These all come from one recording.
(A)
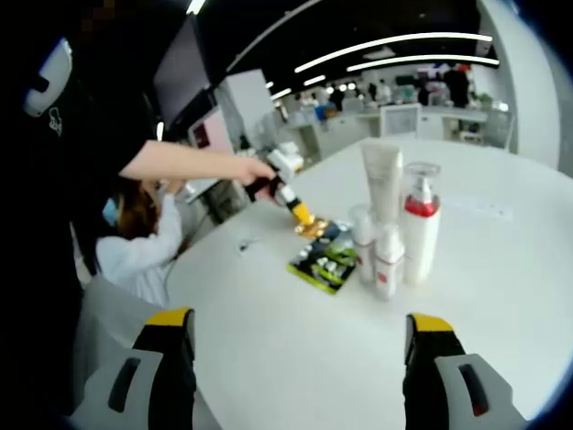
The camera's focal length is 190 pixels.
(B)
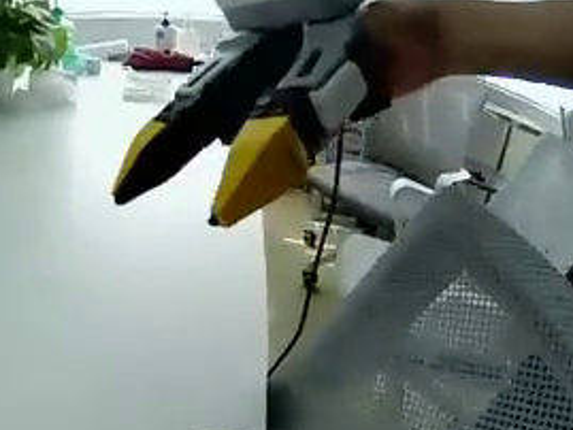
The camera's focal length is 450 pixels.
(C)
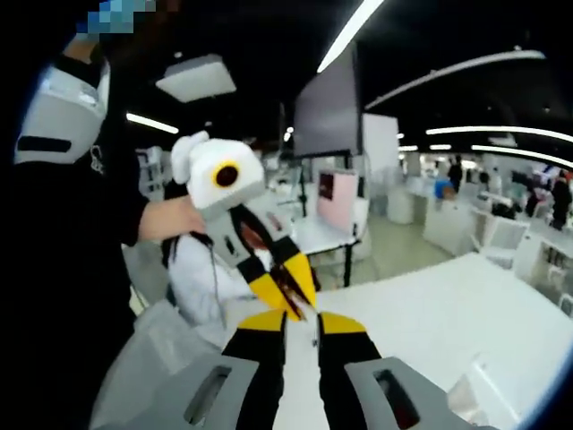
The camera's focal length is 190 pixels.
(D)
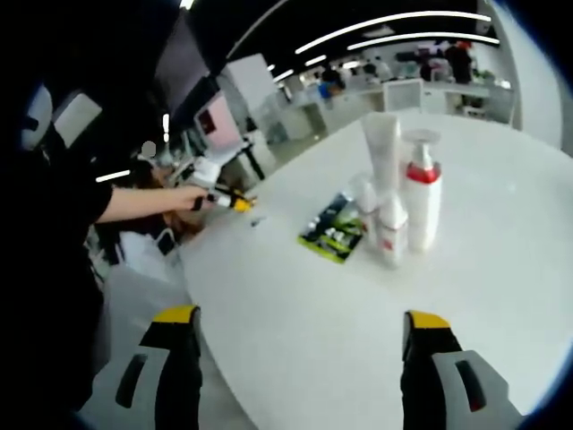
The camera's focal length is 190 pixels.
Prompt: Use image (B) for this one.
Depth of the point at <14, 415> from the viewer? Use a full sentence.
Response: The camera is separated from the point at <14, 415> by 23.4 centimetres.

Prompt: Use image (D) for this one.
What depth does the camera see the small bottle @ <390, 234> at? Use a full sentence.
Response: The small bottle @ <390, 234> has a depth from the camera of 19.8 centimetres.

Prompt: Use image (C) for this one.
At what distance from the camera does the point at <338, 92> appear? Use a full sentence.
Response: The point at <338, 92> has a depth from the camera of 48.1 centimetres.

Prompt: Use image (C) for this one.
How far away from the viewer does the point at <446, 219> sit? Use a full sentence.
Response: Along the camera's viewing axis, the point at <446, 219> is 206.0 centimetres out.

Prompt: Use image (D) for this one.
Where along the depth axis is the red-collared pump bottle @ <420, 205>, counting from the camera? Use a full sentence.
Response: The red-collared pump bottle @ <420, 205> appears at a camera distance of 18.6 centimetres.

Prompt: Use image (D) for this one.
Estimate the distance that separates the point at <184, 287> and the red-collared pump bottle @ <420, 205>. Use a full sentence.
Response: The vector from the point at <184, 287> to the red-collared pump bottle @ <420, 205> has a length of 52.2 centimetres.

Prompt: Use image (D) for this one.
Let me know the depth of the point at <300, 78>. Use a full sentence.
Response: Looking through the camera, the point at <300, 78> is about 390.8 centimetres away.

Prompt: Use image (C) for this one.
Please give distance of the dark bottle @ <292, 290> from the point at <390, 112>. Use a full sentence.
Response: The Euclidean distance from the dark bottle @ <292, 290> to the point at <390, 112> measures 537.8 centimetres.

